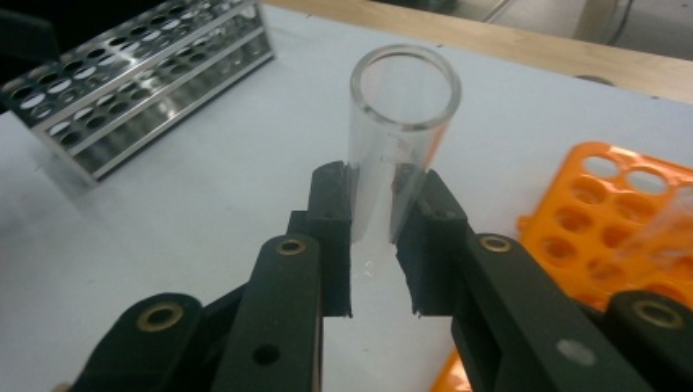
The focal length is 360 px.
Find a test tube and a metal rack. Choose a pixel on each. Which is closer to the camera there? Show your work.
Test tube: pixel (406, 80), depth ≈ 7.2 cm
Metal rack: pixel (100, 100), depth ≈ 31.6 cm
Comparison: 7.2 < 31.6
Answer: test tube
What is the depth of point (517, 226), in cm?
23.2
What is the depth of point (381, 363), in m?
0.200
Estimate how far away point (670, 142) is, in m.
0.263
